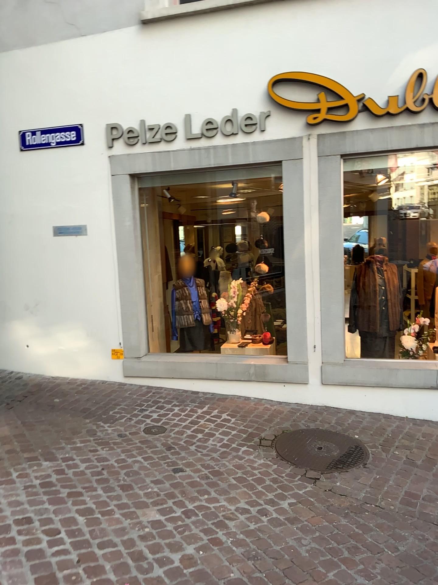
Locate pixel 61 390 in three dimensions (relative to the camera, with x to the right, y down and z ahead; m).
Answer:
(-1.59, 1.00, 4.87)

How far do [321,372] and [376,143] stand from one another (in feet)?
6.96

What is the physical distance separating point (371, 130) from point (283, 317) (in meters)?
1.93

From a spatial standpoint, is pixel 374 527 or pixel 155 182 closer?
pixel 374 527

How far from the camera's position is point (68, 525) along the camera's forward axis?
8.25ft

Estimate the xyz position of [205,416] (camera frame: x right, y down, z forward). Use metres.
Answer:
(-0.13, 1.12, 4.34)

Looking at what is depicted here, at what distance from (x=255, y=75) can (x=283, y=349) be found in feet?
8.63

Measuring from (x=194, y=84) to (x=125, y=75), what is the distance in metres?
0.74

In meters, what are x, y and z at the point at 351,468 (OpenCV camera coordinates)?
(0.93, 1.25, 3.43)

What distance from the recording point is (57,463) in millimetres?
3229

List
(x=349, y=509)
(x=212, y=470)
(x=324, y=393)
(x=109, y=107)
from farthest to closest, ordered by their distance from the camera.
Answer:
(x=109, y=107), (x=324, y=393), (x=212, y=470), (x=349, y=509)

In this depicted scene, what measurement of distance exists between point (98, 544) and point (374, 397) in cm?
291

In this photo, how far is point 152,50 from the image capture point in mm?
4676

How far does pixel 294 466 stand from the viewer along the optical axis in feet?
11.3

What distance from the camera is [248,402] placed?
4703 mm

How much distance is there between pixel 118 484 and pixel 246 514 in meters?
0.82

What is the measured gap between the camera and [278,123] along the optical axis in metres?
4.43

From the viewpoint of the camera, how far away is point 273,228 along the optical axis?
4.96m

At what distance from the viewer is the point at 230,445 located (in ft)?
12.3

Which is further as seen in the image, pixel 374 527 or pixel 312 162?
pixel 312 162

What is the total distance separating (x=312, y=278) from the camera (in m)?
4.49

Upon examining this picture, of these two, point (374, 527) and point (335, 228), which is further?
point (335, 228)

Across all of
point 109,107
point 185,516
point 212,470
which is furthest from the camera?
point 109,107
